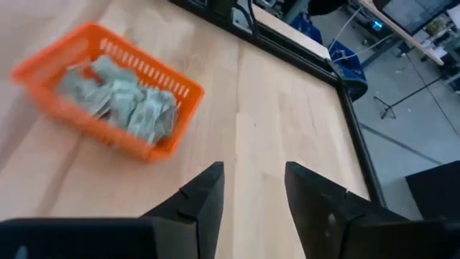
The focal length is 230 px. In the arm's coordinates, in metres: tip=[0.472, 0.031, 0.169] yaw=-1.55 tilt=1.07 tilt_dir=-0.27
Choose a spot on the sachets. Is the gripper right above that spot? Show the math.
Sachets: pixel (118, 97)
Spot straight below the gripper: (160, 241)
Error right in the picture ≈ -0.080 m
Error up in the picture ≈ 0.125 m
Picture right, in the arm's axes = (cos(yaw), sin(yaw)) = (cos(-1.55), sin(-1.55)) = (0.021, -1.000)
Picture up, in the arm's axes = (-sin(yaw), cos(yaw)) = (1.000, 0.021)
Move = error right × picture right + error up × picture up = -0.080 × (0.021, -1.000) + 0.125 × (1.000, 0.021) = (0.123, 0.083) m
Goal = tip + move = (0.472, 0.031) + (0.123, 0.083) = (0.595, 0.114) m
Distance to move = √(0.123² + 0.083²) = 0.148 m
Lined up (within 0.02 m)? 0.148 ≥ 0.02, so no
